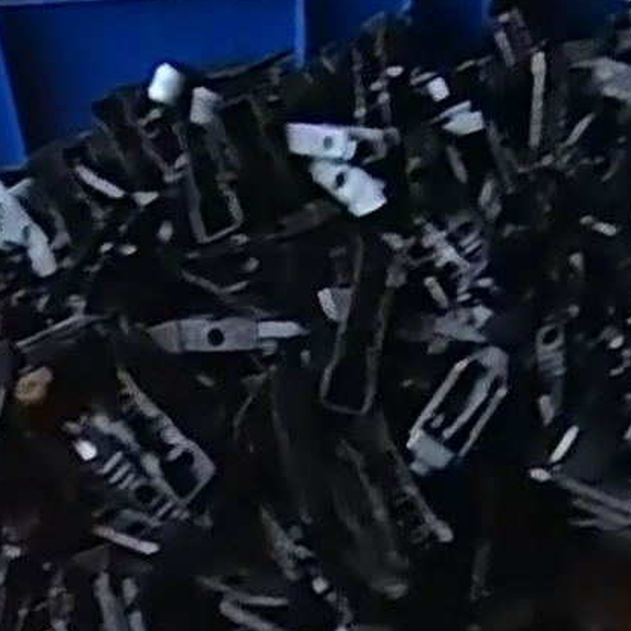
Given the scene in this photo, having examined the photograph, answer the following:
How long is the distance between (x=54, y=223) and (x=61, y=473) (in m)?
0.113

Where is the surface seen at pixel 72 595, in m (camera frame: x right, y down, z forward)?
(-0.079, 0.091, 0.380)

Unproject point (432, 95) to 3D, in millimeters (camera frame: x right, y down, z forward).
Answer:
(46, -88, 485)

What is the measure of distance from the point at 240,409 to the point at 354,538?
70 millimetres

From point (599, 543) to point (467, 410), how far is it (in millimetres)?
64

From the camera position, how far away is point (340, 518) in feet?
1.343

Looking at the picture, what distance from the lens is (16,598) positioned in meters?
0.390

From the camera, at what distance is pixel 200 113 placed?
1.697ft

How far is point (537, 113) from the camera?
460 mm

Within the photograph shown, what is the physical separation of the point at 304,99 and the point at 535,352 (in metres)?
0.154

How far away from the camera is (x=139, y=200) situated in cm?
49.1

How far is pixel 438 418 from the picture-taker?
424 millimetres

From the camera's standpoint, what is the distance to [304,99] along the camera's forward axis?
0.506 meters

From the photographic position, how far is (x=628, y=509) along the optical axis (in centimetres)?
39.8

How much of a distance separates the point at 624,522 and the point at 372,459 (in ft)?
0.286

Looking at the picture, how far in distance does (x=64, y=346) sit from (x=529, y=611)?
19.6cm

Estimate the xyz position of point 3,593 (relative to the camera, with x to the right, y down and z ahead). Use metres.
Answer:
(-0.106, 0.095, 0.395)

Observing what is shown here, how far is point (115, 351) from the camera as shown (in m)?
0.475
